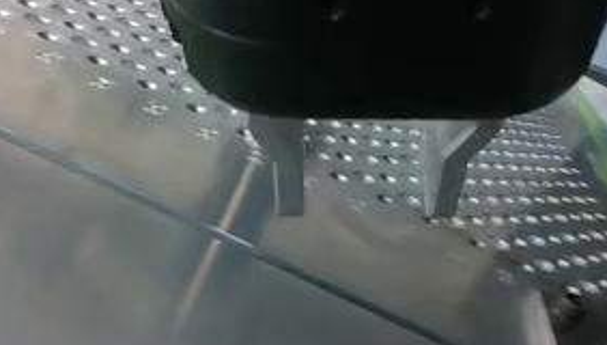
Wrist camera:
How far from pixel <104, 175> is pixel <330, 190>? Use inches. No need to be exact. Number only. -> 3
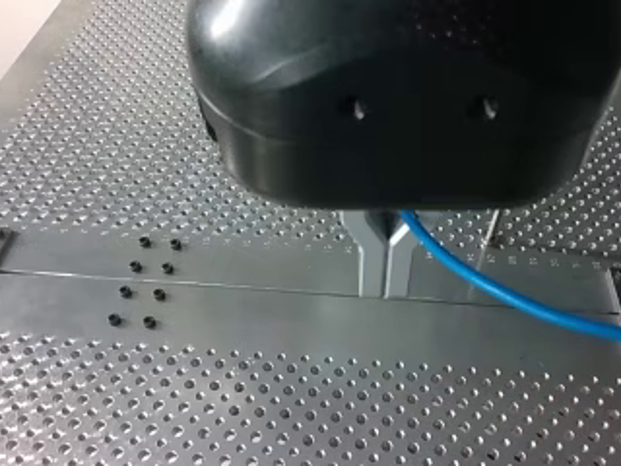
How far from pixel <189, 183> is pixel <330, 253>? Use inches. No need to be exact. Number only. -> 7
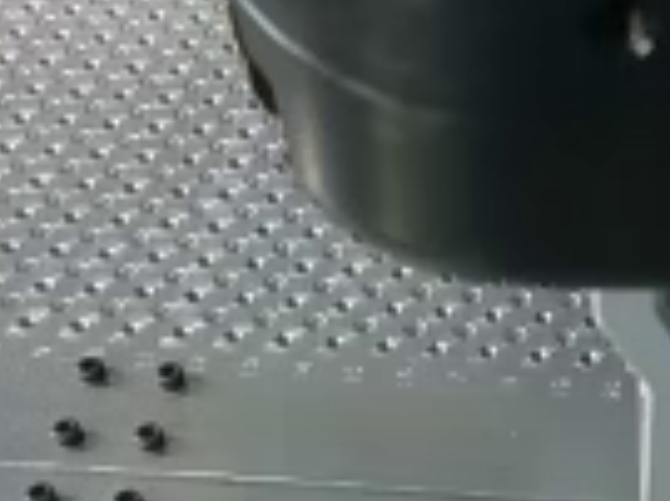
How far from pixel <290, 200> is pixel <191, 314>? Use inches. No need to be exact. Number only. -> 3
